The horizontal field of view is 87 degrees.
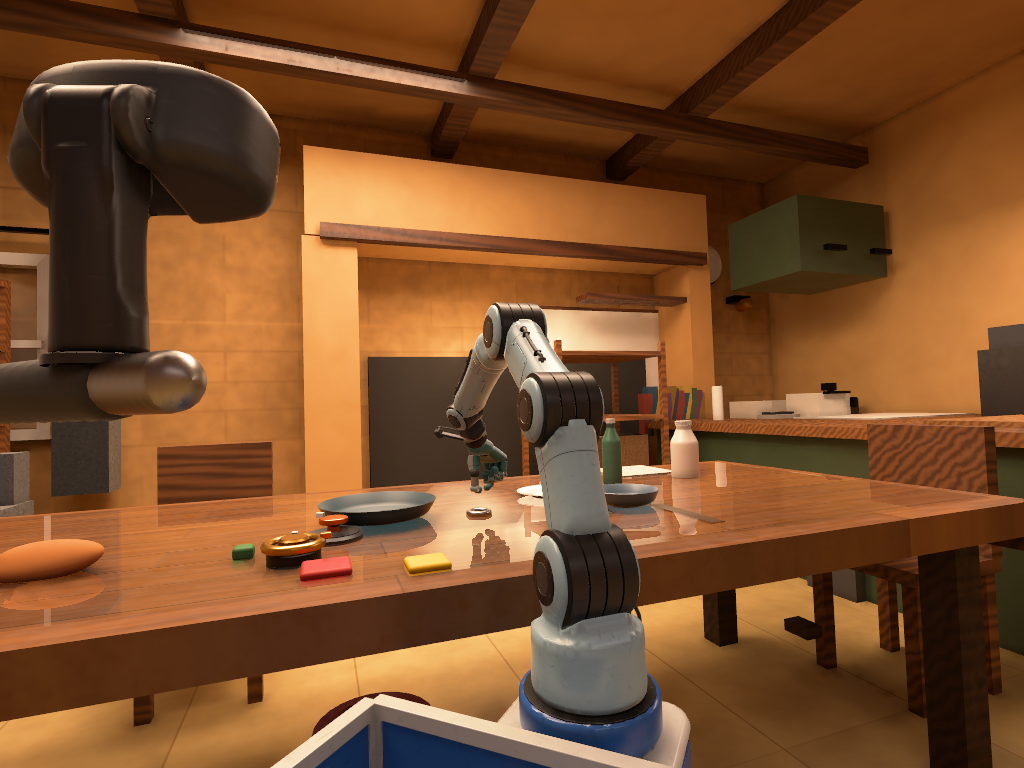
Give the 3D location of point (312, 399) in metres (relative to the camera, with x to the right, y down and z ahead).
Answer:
(-1.370, 0.106, 3.702)

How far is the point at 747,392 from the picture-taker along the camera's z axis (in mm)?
5642

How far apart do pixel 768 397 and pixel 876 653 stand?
12.521ft

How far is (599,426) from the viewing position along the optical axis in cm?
81.1

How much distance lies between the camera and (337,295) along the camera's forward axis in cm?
379.0

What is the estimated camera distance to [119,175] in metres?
0.287

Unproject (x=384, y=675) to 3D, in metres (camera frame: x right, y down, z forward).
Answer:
(-0.518, 1.184, 2.191)

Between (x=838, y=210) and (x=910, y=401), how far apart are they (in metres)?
1.673

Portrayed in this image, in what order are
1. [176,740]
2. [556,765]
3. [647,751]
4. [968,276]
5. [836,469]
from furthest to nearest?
[968,276] → [836,469] → [176,740] → [647,751] → [556,765]

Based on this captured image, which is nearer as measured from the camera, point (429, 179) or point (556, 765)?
point (556, 765)

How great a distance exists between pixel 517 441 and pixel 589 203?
2.112m

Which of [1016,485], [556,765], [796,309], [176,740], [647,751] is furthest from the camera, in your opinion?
[796,309]

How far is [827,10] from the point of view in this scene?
300.2cm

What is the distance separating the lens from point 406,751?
72.0cm

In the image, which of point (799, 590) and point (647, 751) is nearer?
point (647, 751)

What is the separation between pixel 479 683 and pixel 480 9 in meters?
3.524

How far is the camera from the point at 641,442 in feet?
12.556

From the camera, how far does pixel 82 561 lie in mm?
1030

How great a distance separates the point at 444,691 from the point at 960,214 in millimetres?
4827

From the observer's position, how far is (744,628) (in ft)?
8.304

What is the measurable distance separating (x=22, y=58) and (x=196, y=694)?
4051mm

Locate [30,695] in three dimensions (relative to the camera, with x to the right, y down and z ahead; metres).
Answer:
(-0.639, 0.414, 0.716)

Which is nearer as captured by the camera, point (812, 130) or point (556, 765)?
point (556, 765)
